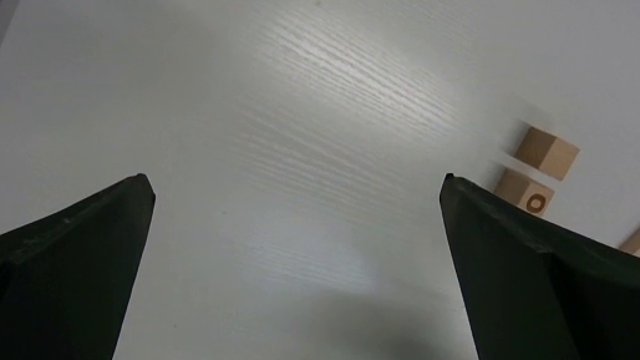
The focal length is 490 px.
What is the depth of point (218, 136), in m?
0.329
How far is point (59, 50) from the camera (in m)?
0.287
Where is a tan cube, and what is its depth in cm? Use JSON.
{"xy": [542, 151], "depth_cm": 38.5}
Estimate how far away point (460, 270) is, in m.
0.129
